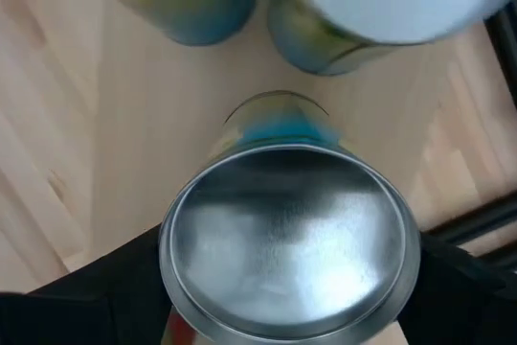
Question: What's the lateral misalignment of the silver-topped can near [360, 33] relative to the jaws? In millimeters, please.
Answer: 18 mm to the right

